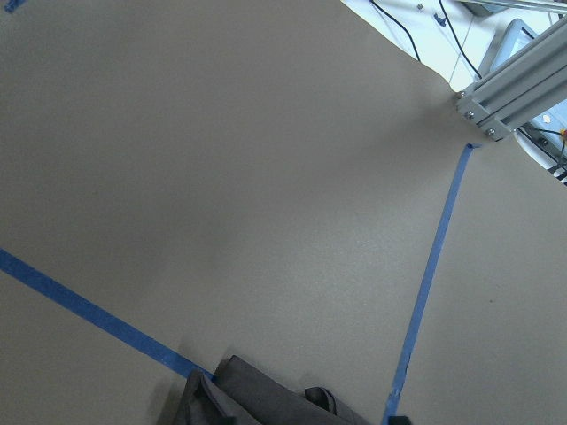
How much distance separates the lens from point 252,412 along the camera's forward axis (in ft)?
0.89

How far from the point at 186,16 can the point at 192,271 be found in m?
0.23

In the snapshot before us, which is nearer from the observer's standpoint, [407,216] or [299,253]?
[299,253]

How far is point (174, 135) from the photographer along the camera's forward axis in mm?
319

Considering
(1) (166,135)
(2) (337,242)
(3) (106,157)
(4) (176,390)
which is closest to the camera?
(4) (176,390)

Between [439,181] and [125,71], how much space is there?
12.31 inches

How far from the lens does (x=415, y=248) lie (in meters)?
0.38

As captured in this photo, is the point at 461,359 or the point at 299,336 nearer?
the point at 299,336

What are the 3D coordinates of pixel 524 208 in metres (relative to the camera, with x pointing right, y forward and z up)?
(0.275, 0.469, 0.007)

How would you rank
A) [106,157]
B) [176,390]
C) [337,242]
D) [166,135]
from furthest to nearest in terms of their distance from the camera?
[337,242] → [166,135] → [106,157] → [176,390]

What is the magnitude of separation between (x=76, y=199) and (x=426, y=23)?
0.66 metres

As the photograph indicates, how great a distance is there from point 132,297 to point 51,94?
0.16m

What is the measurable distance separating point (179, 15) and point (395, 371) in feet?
1.15

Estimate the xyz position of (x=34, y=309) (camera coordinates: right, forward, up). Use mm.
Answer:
(-147, 242, -56)

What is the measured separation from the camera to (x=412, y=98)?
0.45 meters

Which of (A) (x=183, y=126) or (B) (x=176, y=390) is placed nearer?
(B) (x=176, y=390)

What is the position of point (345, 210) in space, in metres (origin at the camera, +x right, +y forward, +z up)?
(0.055, 0.363, 0.004)

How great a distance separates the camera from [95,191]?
28.0 centimetres

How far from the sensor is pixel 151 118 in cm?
31.6

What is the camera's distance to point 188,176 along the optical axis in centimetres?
31.2

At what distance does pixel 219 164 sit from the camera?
32.6 centimetres

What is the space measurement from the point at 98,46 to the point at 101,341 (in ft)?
0.73

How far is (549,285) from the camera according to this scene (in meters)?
0.44
